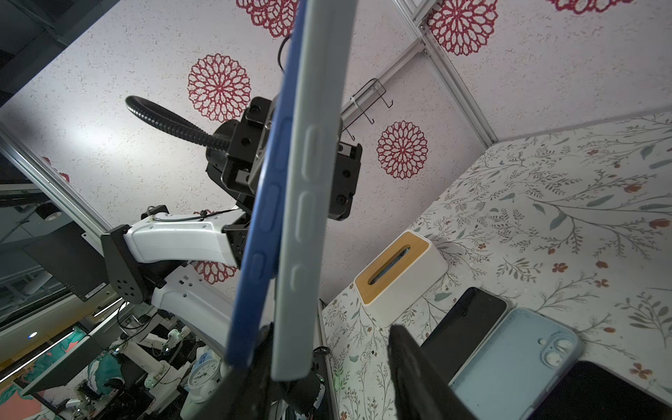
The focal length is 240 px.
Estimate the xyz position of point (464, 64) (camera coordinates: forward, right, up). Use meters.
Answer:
(0.684, 0.383, 0.385)

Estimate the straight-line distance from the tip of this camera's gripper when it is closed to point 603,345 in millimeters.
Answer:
315

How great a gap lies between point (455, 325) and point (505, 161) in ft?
1.493

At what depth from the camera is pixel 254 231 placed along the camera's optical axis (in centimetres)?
6.0

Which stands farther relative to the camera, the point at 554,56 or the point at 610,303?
the point at 554,56

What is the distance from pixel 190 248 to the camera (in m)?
0.320

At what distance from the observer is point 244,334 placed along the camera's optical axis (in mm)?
65

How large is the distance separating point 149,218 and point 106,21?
61.4 centimetres

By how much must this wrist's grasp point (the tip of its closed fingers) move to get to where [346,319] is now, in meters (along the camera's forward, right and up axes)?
(0.484, 0.033, -0.210)

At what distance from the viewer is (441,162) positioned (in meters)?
0.785

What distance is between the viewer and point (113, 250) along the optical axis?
0.331m

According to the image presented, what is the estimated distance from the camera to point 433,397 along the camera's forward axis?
0.060 meters

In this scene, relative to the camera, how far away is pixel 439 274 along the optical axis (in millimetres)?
459

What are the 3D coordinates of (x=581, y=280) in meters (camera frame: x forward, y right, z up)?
(0.291, 0.308, -0.087)

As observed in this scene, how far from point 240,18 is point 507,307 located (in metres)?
0.852

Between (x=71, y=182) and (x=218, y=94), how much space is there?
452mm

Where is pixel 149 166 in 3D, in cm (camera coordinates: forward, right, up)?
(65.4, -51.2, 10.2)

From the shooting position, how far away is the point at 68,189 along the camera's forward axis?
62.5 cm

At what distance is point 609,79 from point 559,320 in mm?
478

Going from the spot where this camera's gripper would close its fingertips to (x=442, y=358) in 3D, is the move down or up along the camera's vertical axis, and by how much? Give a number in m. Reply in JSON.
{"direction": "down", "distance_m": 0.151}

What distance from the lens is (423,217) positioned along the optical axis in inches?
27.12

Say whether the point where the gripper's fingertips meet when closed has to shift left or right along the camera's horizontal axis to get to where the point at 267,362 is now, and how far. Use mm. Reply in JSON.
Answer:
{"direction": "left", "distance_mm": 22}

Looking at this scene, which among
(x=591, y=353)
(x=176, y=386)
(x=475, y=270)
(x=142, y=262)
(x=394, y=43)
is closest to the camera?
(x=591, y=353)

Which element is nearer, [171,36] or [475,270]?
[475,270]

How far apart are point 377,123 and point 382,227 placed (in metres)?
0.311

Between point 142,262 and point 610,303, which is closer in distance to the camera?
point 610,303

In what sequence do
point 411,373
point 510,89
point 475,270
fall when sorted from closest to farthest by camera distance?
point 411,373 < point 475,270 < point 510,89
